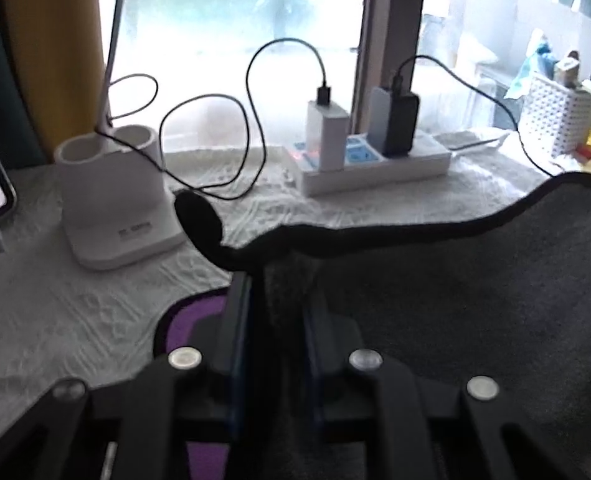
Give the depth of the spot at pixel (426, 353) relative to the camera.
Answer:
The distance between the lens and the spot at pixel (426, 353) is 14.2 centimeters.
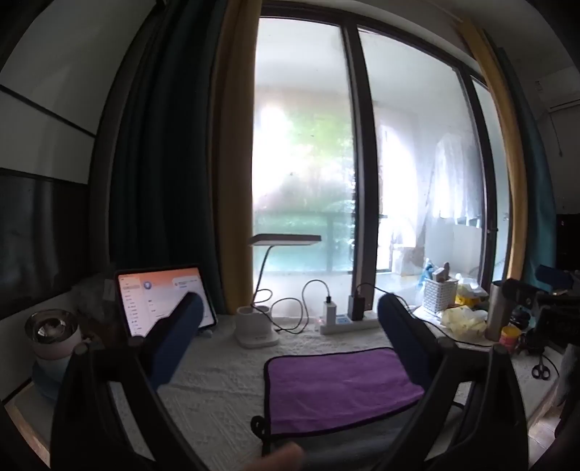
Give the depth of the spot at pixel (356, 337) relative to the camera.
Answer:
The distance between the lens and the spot at pixel (356, 337) is 52.2 centimeters.
